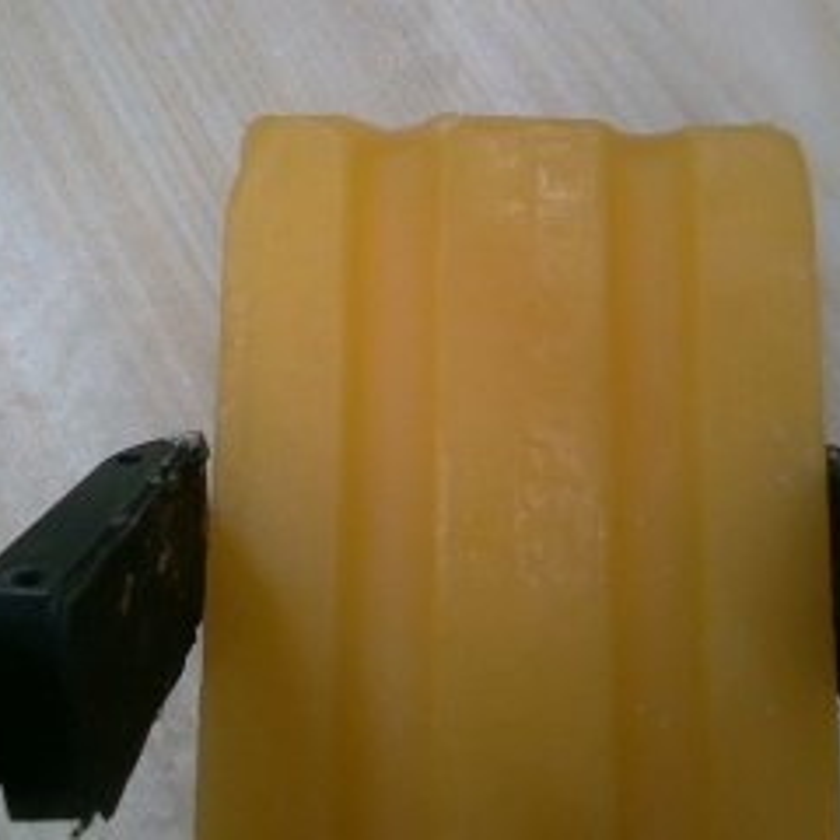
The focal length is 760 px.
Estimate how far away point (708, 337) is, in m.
0.082
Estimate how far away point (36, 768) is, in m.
0.066
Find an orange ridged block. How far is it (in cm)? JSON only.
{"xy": [523, 610], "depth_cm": 7.7}
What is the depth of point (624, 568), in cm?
7.9
